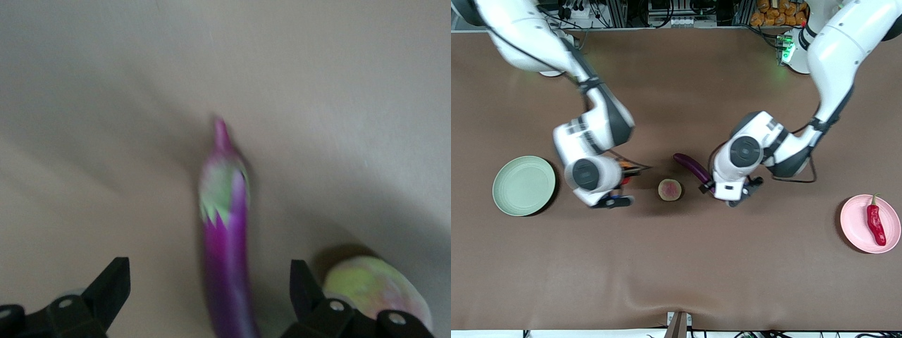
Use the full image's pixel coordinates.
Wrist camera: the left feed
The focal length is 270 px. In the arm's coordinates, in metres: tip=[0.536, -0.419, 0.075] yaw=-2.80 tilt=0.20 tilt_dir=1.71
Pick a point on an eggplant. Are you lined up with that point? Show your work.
Eggplant: at (227, 240)
Where the gripper would land: (216, 235)
Gap right in the picture ≈ 0.008 m
Gap up in the picture ≈ -0.004 m
Picture right, in the arm's axes = (cos(yaw), sin(yaw)) = (cos(-2.80), sin(-2.80)) = (-0.942, -0.335)
Picture up, in the arm's axes = (-sin(yaw), cos(yaw)) = (0.335, -0.942)
Move = gap right × picture right + gap up × picture up = 0.008 × (-0.942, -0.335) + (-0.004) × (0.335, -0.942) = (-0.009, 0.001) m
Goal = tip + move = (0.536, -0.419) + (-0.009, 0.001) = (0.527, -0.418) m
Length of the move = √((-0.009)² + 0.001²) = 0.009 m
Lined up (within 0.02 m)? 0.009 < 0.02, so yes
